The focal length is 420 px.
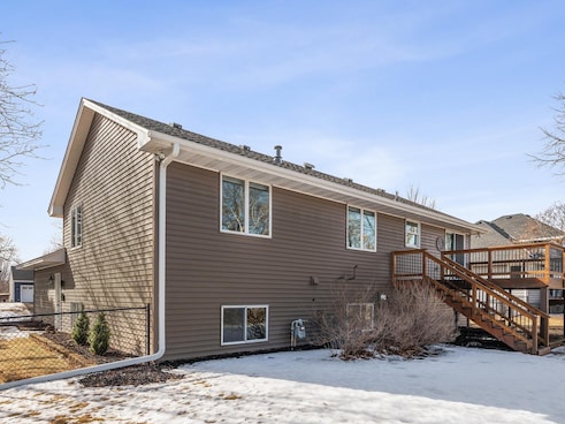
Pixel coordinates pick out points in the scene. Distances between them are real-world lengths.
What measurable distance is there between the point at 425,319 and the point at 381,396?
4687 millimetres

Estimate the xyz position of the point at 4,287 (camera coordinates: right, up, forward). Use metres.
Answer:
(-39.09, -10.64, 60.64)

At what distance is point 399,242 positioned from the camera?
46.4 feet

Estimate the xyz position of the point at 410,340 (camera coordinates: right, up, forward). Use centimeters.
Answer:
(303, -304, 971)

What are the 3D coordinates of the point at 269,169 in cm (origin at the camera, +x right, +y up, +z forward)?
(-28, 95, 953)

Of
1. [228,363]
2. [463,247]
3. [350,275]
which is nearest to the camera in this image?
[228,363]

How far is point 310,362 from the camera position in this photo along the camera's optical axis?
342 inches

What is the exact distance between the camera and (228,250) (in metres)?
9.45

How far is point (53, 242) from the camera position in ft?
172

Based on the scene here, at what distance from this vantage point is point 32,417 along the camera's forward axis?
5.26 metres

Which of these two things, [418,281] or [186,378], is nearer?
[186,378]

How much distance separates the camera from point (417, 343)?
9802 mm

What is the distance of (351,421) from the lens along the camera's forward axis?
4865mm

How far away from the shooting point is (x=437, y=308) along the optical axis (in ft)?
34.9

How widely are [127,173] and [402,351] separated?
7657mm

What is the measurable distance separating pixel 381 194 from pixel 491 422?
1168cm

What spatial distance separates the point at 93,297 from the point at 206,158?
233 inches

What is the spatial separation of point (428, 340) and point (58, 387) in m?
7.94

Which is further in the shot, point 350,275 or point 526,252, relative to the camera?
point 526,252

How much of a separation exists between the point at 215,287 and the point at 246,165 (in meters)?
2.74

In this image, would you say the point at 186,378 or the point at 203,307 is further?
the point at 203,307

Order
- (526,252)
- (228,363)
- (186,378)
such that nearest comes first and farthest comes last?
(186,378), (228,363), (526,252)

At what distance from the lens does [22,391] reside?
6.59 m
